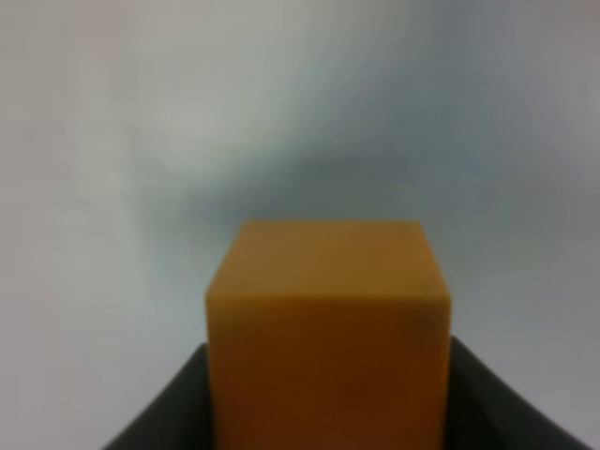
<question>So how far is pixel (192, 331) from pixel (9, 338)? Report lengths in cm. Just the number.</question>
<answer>6.2</answer>
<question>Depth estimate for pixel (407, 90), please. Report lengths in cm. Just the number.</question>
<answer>17.4</answer>
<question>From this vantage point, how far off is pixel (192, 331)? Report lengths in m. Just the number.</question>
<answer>0.194</answer>
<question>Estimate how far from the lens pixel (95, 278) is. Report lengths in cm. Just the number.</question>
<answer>19.0</answer>
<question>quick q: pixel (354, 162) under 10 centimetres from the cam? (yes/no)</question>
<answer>no</answer>
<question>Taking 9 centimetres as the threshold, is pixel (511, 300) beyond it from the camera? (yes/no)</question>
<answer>yes</answer>
